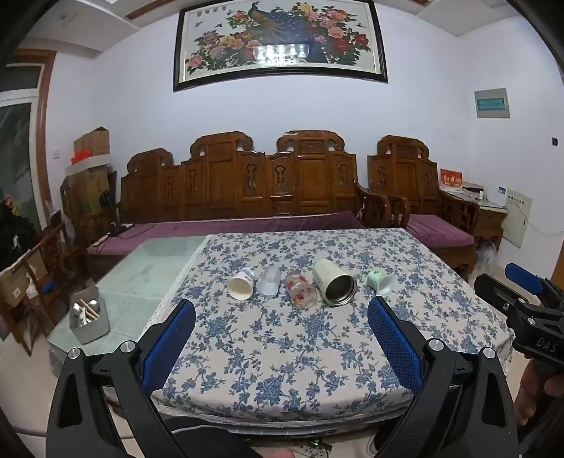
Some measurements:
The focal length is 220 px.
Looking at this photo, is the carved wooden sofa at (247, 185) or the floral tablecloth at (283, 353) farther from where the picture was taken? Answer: the carved wooden sofa
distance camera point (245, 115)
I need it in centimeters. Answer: roughly 156.4 cm
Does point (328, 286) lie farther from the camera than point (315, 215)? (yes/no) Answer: no
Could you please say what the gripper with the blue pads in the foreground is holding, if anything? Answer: The gripper's open fingers aren't holding anything.
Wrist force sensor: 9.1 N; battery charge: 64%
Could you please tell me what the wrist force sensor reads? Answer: 9.1 N
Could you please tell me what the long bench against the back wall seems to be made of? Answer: It seems to be made of dark carved wood.
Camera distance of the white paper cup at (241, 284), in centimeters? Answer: roughly 56.6 cm
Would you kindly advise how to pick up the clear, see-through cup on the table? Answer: Grip it gently around its sides, since squeezing too hard could crush or crack it.
